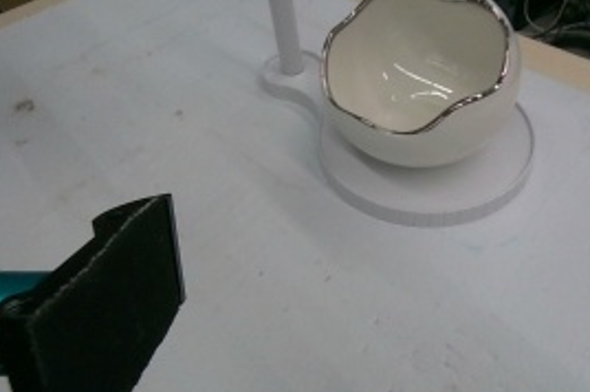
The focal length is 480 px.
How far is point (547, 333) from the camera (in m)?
0.270
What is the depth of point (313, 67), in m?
0.440
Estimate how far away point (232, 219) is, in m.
0.340
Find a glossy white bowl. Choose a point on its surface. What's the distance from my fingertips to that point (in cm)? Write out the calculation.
Where the fingertips would meet: at (387, 221), depth: about 11.2 cm
Glossy white bowl: at (423, 64), depth: about 35.5 cm
Forward = object depth - fingertip depth = 35.5 - 11.2 = 24.3 cm
Right of the fingertips: about 4.6 cm
Down from the fingertips: about -10.2 cm
Total distance = sqrt(forward^2 + right^2 + down^2) = sqrt(24.3^2 + 4.6^2 + (-10.2)^2) = 26.8 cm
